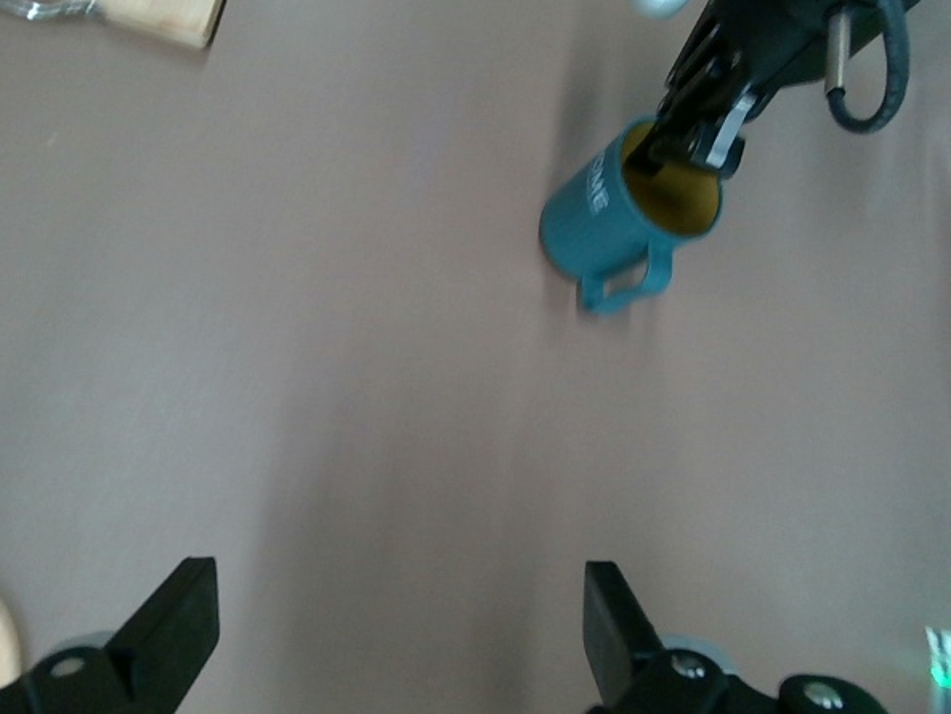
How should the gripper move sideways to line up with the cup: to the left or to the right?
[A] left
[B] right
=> B
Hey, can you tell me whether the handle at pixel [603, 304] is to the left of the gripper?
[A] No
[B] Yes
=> A
